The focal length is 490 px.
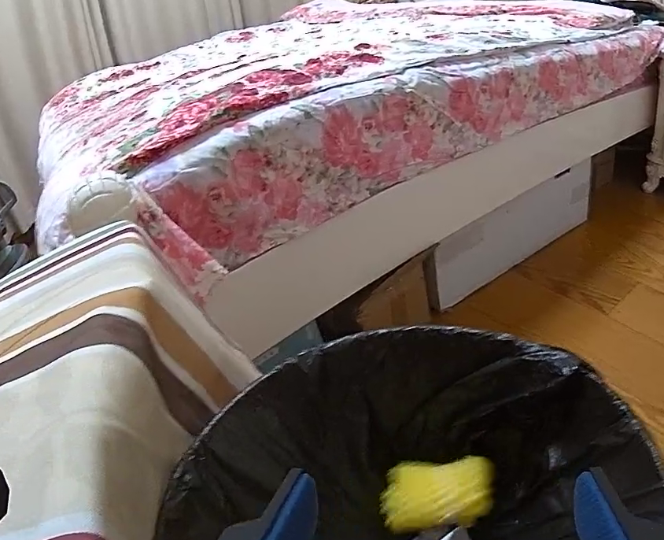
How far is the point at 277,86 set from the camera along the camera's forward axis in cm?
72.6

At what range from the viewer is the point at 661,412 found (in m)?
0.75

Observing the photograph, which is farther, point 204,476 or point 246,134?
point 246,134

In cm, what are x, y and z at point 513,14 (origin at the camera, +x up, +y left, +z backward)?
(80.3, -48.9, -126.3)

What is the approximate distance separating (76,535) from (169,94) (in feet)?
2.98

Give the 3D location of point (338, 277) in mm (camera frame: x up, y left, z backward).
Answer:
(-13, -12, -850)

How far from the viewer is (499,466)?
11.28 inches

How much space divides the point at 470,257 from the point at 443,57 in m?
0.48

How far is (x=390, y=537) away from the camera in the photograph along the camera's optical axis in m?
0.30

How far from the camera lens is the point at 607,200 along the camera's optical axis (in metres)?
1.43

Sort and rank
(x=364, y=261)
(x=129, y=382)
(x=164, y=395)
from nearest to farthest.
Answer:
(x=129, y=382) < (x=164, y=395) < (x=364, y=261)

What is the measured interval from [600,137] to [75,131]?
1.35 meters

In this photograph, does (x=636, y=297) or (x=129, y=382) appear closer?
(x=129, y=382)

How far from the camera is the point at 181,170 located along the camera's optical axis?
0.62 meters

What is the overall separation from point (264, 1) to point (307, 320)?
2686mm

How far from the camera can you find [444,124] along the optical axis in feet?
2.79

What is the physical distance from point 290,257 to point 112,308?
1.611ft

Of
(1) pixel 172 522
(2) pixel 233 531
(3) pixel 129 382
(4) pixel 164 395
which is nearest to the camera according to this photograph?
(2) pixel 233 531

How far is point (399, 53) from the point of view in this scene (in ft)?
2.75

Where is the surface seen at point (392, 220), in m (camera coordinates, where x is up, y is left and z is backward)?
(0.090, -0.106, -0.869)

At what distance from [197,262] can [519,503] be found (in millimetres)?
503

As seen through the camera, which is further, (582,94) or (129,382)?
(582,94)

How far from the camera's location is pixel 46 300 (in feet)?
1.06
